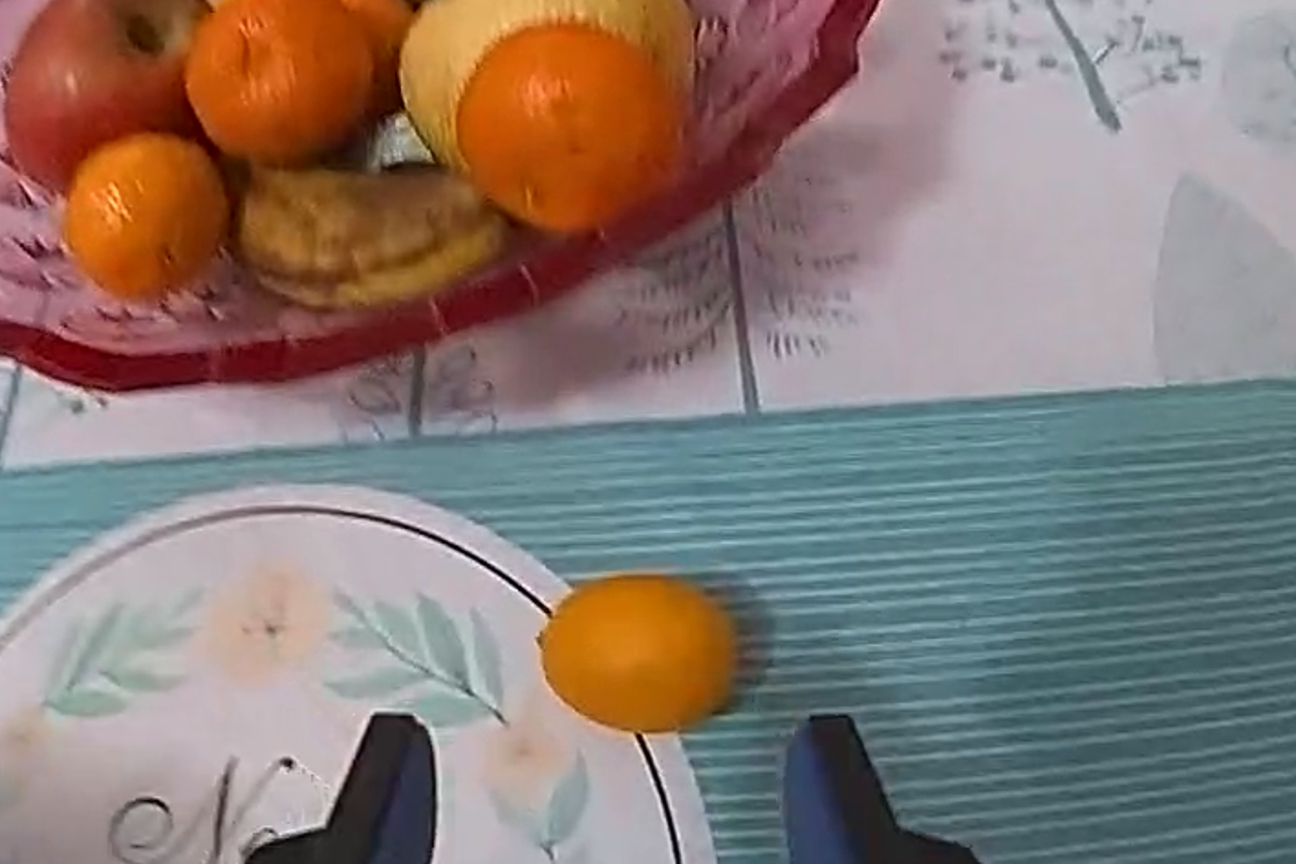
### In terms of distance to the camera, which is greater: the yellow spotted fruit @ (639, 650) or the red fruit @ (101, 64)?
The red fruit

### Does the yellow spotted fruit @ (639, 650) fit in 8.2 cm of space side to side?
Yes

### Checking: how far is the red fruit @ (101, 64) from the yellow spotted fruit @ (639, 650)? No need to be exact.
Approx. 0.19 m

